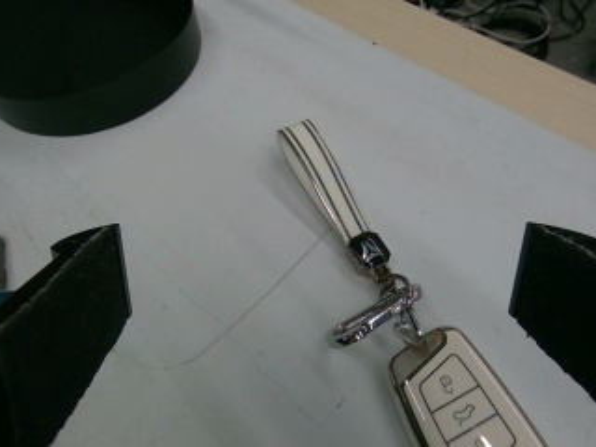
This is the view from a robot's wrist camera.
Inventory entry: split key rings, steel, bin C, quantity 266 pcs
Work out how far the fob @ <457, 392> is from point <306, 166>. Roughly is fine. 12cm
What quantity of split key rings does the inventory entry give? 266 pcs
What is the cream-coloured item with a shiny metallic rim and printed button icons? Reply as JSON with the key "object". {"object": "car key fob"}
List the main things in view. Car key with strap, round black container, gripper fingers, table, cables
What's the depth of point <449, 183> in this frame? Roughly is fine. 22cm
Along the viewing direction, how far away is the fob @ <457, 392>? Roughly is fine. 15cm
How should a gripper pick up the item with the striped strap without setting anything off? Lift it by the strap, avoiding the buttons.
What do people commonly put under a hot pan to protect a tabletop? A trivet
